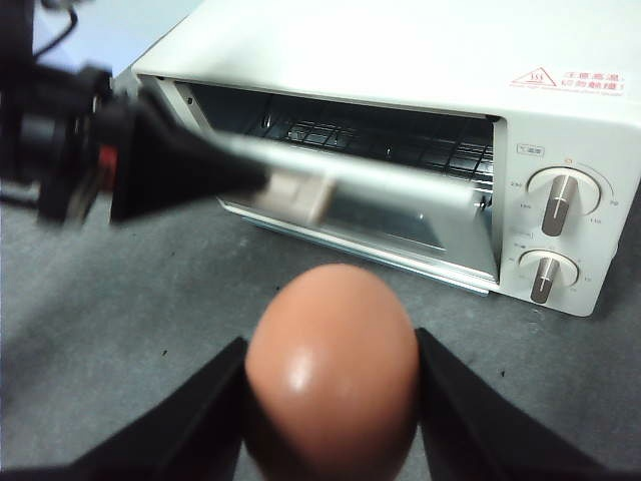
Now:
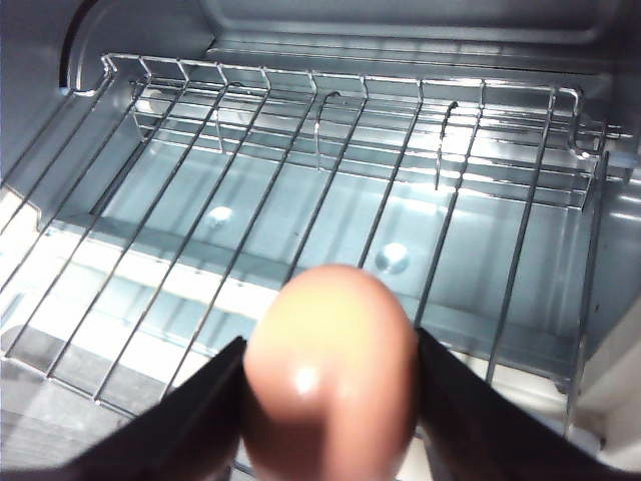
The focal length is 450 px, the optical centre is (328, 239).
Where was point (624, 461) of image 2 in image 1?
[508, 291]
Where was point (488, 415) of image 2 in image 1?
on the gripper
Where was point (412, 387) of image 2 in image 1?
on the gripper
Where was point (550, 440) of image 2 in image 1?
on the gripper
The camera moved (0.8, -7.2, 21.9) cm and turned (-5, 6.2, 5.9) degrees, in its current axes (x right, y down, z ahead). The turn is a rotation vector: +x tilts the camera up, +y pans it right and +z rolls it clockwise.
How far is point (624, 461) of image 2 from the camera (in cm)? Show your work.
Match in image 1: (508, 291)
Lens distortion: small
Without the rotation = (508, 291) rotated by (5, -6.2, -5.9) degrees = (455, 235)
Disparity in y = 235 − 461 = -226 px
Pixels from centre = 235 − 239 = -4 px
Depth = (focal length × move down − pixels from centre × move ahead) / disparity = (450 × (-7.2) − (-4) × 21.9) / (-226) = (-3240 − (-87.6)) / (-226) = -3152.4 / (-226) = 13.9 cm
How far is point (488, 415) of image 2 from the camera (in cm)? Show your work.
Match in image 1: it moves with the camera, so can't triangulate
Estimated depth ≈ 7.9 cm
